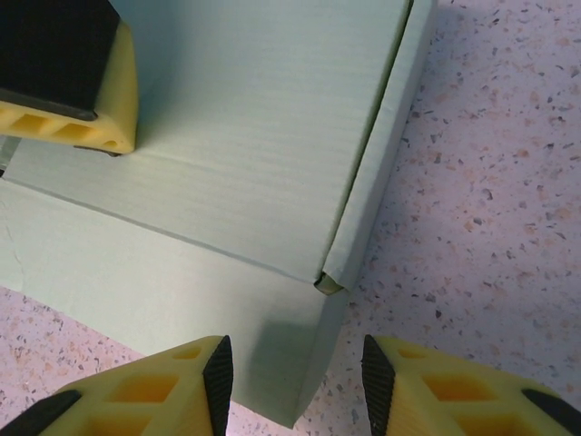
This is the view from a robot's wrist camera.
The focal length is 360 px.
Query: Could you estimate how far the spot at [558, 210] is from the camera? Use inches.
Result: 5 in, roughly.
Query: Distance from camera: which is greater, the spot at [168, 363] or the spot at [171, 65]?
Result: That's the spot at [171, 65].
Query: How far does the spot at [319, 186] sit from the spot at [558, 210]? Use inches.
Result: About 3 in.
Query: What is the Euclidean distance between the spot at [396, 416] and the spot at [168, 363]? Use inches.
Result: The distance is about 2 in.
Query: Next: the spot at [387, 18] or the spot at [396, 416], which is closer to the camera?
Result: The spot at [396, 416] is in front.
